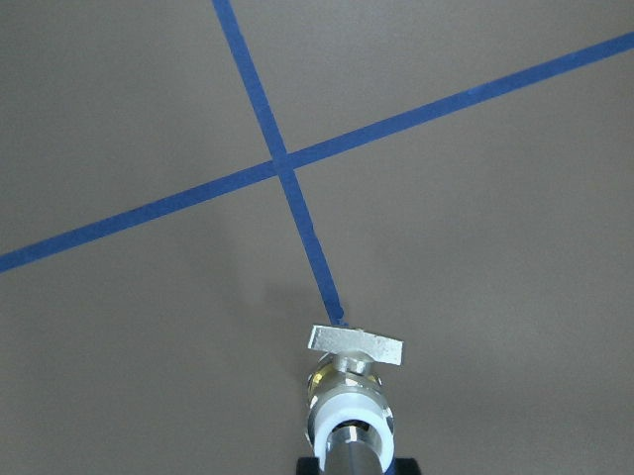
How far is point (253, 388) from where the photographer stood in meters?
0.282

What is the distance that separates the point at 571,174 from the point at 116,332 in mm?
296

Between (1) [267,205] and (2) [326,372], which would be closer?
(2) [326,372]

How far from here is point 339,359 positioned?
9.19 inches

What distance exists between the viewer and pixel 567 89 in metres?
0.280

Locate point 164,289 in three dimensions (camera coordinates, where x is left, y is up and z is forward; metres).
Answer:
(0.093, -0.033, 0.280)

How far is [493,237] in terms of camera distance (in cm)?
28.2

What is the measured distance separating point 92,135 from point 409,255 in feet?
0.676

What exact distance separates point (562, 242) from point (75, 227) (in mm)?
298

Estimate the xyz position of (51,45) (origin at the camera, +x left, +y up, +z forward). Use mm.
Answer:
(161, 115, 274)

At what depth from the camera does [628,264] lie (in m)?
0.283

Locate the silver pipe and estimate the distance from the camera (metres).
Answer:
(348, 453), 0.174 metres

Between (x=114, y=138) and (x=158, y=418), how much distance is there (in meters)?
0.174

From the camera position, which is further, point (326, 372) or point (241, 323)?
point (241, 323)

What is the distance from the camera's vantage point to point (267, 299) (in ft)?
0.921

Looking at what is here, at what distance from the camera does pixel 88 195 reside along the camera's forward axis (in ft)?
0.909

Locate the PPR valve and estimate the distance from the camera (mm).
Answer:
[350, 396], 204 mm

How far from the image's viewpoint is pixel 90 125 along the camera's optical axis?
0.276 meters
